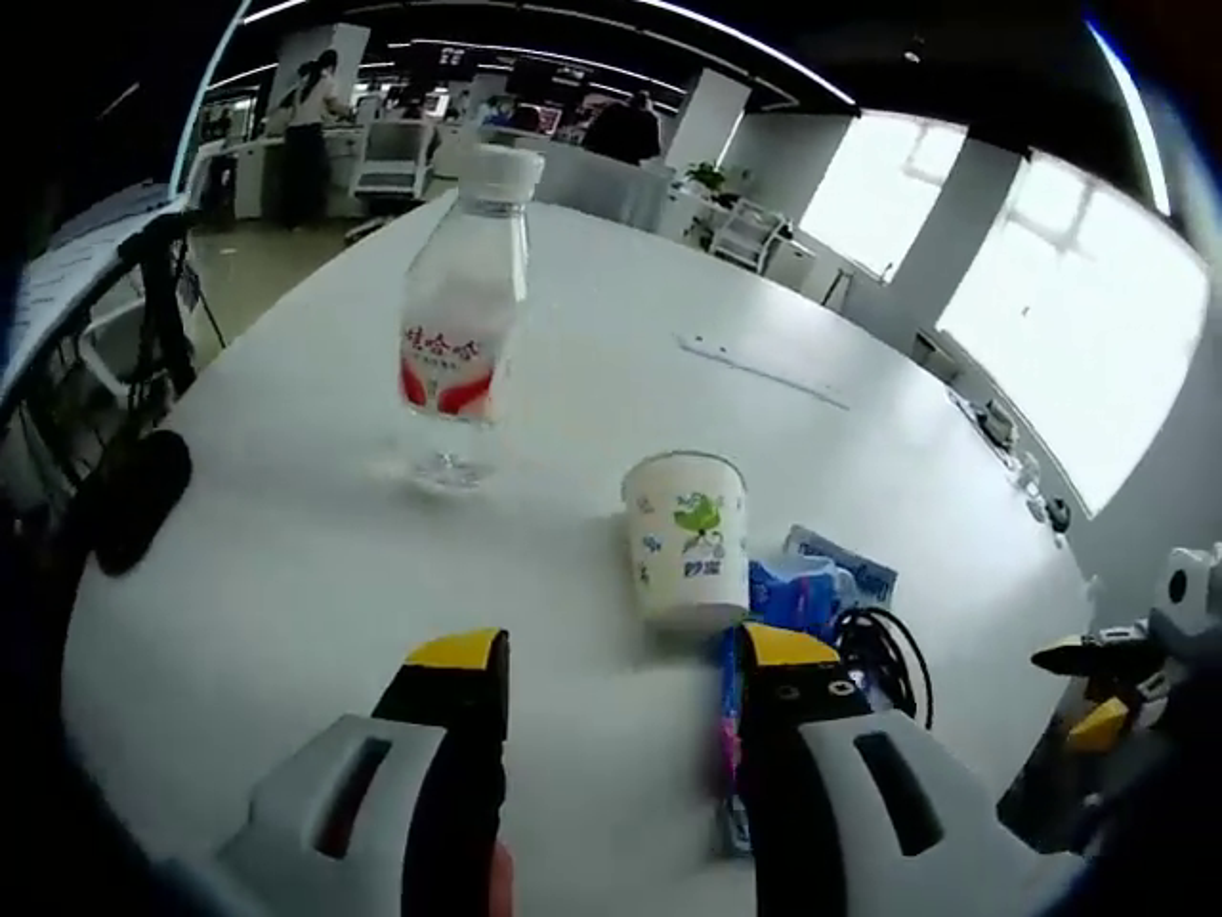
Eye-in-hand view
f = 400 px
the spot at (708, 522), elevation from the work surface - 5.6 centimetres
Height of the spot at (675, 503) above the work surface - 5.3 centimetres
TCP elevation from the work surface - 6.9 centimetres
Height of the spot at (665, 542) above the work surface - 4.5 centimetres
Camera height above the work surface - 18.6 centimetres
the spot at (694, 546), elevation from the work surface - 5.2 centimetres
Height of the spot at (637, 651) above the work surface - 0.0 centimetres
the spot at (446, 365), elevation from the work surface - 8.9 centimetres
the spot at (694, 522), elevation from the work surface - 5.5 centimetres
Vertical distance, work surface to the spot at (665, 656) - 0.0 centimetres
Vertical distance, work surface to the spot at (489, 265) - 13.0 centimetres
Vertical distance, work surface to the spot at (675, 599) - 4.1 centimetres
